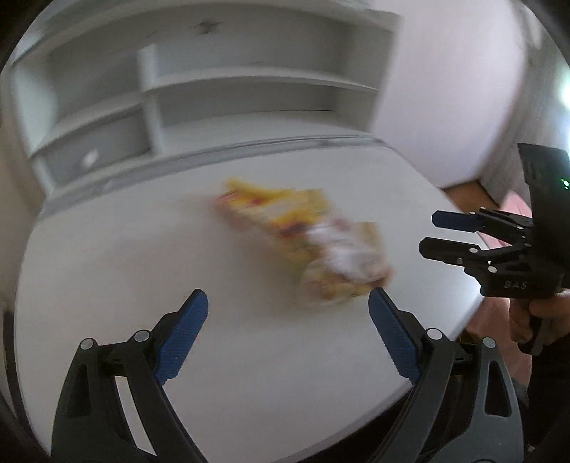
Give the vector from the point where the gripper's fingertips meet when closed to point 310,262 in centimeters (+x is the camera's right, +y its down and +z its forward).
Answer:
(2.2, -0.9, 5.3)

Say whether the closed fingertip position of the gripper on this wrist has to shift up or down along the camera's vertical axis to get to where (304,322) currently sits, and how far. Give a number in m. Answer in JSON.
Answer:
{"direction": "down", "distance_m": 0.044}

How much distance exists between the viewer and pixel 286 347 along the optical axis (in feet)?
0.536

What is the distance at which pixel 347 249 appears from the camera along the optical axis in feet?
0.599

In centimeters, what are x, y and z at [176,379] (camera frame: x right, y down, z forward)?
(-8.7, 11.9, 13.0)

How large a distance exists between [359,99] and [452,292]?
0.480 m

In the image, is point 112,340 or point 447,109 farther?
point 447,109

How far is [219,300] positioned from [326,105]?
1.835 feet

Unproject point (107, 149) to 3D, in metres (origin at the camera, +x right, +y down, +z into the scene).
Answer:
(-0.297, -0.139, 0.256)

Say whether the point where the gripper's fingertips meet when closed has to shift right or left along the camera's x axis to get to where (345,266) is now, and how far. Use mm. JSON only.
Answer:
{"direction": "right", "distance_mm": 49}

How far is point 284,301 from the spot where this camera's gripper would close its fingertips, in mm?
67

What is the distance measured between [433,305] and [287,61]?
534 mm

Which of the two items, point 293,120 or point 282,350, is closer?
point 282,350

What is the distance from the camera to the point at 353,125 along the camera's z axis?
49.7 cm

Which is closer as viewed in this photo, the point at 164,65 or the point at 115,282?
the point at 115,282

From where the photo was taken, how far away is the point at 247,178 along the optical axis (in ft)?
0.970

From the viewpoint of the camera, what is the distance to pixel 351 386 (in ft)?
0.471

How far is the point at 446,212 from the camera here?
0.178 m

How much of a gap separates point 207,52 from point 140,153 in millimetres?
240

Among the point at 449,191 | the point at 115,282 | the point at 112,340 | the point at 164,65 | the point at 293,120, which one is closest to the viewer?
the point at 112,340

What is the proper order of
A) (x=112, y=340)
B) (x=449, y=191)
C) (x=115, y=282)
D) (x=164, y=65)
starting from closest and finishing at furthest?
(x=112, y=340) < (x=115, y=282) < (x=164, y=65) < (x=449, y=191)

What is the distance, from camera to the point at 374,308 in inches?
3.92

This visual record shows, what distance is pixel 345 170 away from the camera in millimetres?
345

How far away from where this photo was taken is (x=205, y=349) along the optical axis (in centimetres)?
15.2

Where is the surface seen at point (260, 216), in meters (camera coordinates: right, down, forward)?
(-0.024, -0.015, 0.212)

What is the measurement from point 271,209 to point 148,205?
16.5 cm

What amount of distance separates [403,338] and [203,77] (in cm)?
38.3
